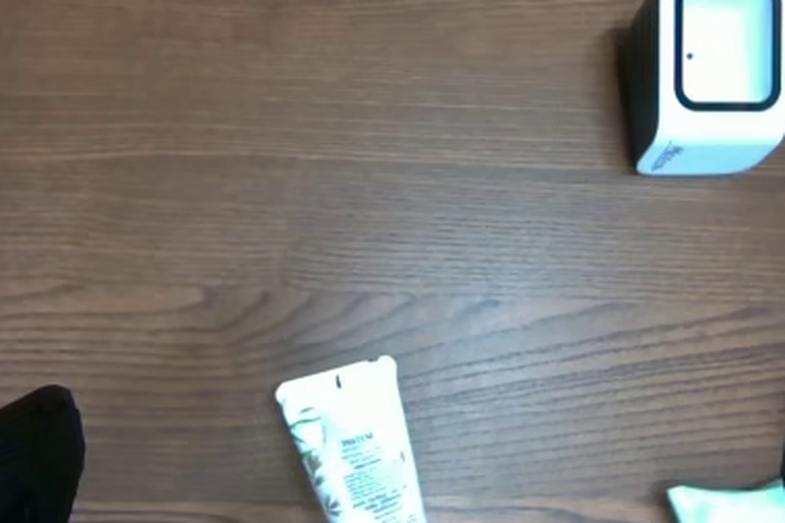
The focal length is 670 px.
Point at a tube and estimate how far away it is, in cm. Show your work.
Pixel: (339, 404)
Opposite edges: (308, 476), (411, 456)
Apparent size = √((411 - 308)² + (476 - 456)²) = 105 px
Actual size ≈ 6.0 cm
Distance from the camera = focal length · actual size / apparent size = 670 · 6.0 / 105 = 38.3 cm
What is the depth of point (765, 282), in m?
0.467
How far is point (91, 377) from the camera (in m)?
0.396
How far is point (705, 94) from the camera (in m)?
0.424
